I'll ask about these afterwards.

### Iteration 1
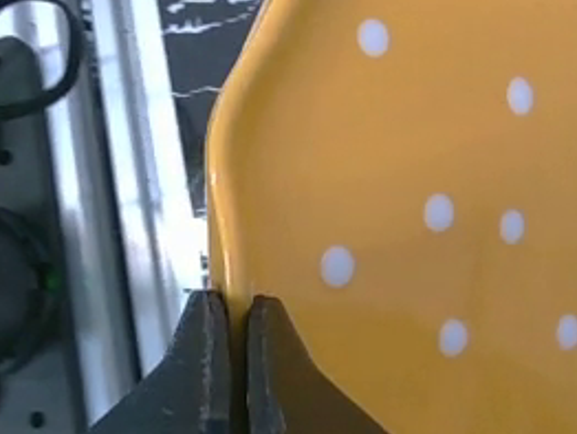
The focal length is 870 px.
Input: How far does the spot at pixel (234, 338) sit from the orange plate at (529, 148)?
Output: about 8.7 cm
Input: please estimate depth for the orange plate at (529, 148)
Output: about 18.2 cm

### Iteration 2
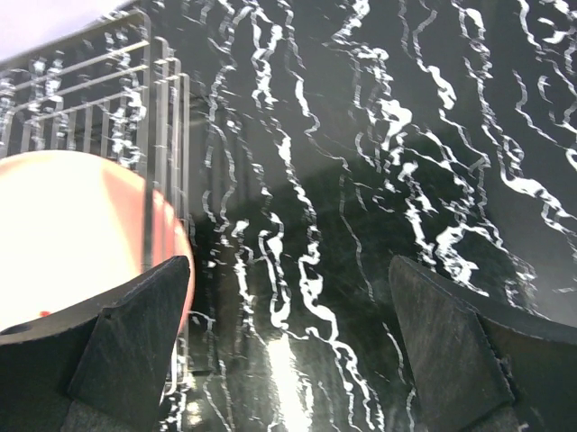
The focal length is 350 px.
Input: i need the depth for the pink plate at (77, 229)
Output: about 30.3 cm
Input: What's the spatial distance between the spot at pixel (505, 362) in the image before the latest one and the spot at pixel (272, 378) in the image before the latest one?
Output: about 9.1 cm
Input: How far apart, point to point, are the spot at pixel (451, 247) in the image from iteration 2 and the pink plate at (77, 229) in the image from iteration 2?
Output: about 33.5 cm
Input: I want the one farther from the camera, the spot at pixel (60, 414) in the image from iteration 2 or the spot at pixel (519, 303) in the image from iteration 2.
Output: the spot at pixel (519, 303) in the image from iteration 2
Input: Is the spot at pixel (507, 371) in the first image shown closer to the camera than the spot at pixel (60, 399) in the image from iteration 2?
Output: no
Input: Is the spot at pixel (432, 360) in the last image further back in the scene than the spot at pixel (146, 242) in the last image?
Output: no
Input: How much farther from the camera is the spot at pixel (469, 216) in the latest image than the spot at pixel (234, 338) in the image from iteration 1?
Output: 20.2 cm
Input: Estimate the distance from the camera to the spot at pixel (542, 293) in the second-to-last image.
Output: about 18.4 cm
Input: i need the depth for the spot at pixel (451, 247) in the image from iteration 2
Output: about 32.6 cm
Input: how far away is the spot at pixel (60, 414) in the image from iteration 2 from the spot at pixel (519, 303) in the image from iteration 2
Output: about 33.6 cm
